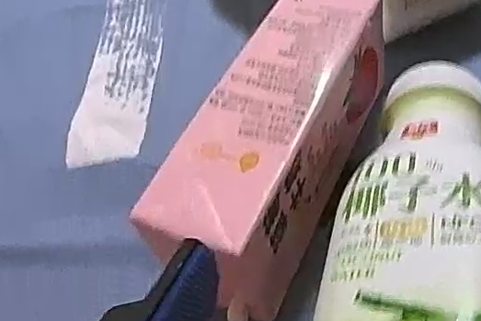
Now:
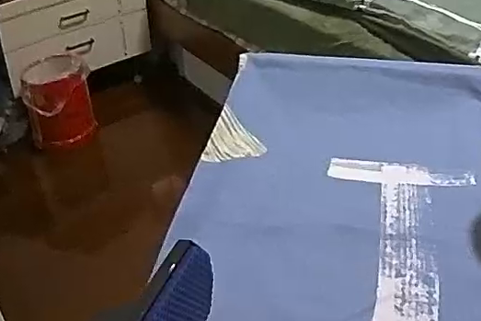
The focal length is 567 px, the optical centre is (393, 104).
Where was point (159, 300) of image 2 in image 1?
on the gripper
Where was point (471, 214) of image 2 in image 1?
out of view
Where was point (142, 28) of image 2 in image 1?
out of view
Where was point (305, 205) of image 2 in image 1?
out of view
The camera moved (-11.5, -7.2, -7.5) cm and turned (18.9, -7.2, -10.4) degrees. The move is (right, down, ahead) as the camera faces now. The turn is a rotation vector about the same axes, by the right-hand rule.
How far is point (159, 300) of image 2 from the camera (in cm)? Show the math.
In image 1: it moves with the camera, so can't triangulate
Depth by eye: about 9.8 cm
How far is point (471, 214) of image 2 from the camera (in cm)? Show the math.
In image 1: out of view, so can't triangulate
Depth by eye: about 42.2 cm
